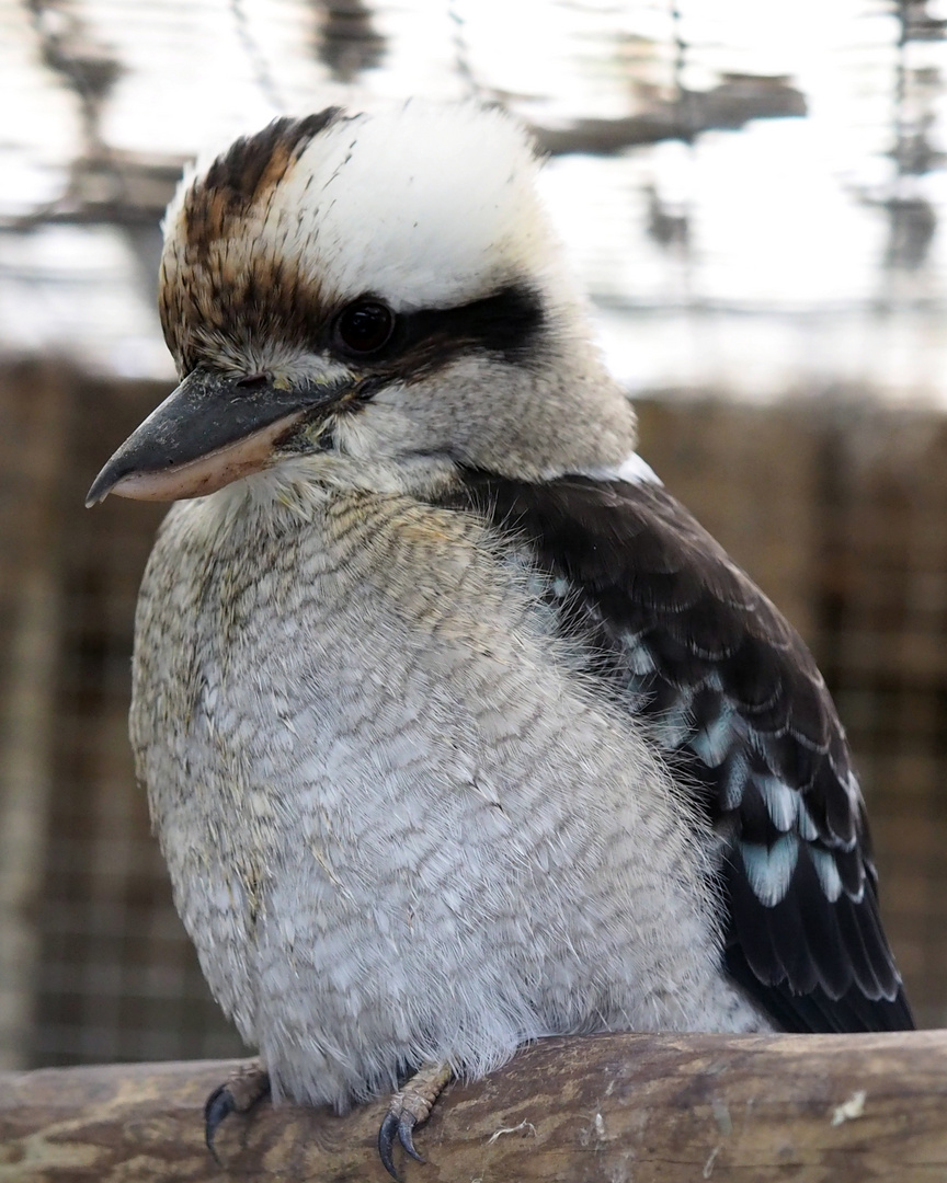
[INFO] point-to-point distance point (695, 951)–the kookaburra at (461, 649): 8.2 cm
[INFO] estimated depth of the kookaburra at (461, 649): 41.3 cm
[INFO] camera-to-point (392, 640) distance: 41.5 cm
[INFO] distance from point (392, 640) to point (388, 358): 6.2 cm
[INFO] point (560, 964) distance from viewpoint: 41.2 cm
